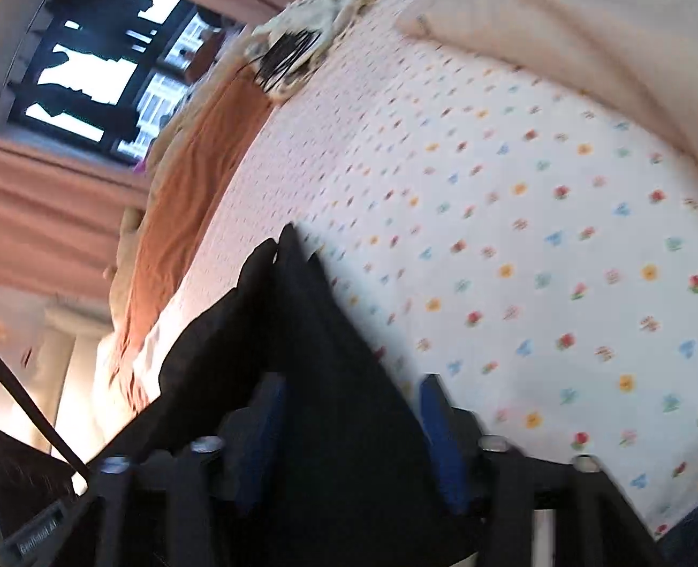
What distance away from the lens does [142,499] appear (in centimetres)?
5.6

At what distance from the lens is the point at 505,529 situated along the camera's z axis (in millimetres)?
47

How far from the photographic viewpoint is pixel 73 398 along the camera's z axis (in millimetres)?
1110

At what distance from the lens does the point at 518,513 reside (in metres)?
0.05

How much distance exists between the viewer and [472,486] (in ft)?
0.21

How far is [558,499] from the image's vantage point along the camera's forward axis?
0.06 m

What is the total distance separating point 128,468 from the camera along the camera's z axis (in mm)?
62

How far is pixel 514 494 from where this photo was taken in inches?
2.18

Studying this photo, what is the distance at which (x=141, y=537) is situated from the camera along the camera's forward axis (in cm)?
4.7
